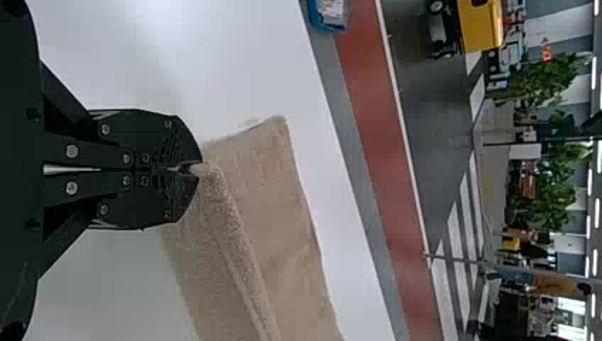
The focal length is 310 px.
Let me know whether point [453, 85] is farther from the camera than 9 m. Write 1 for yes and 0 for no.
0

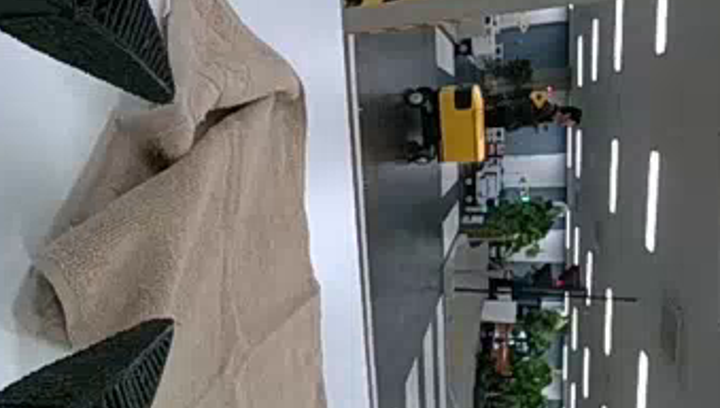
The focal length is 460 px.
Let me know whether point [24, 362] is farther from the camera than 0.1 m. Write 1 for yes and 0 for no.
1

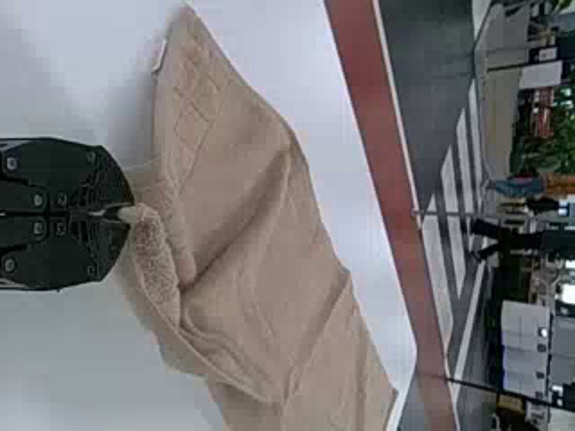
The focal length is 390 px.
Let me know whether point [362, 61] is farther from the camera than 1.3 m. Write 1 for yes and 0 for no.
1

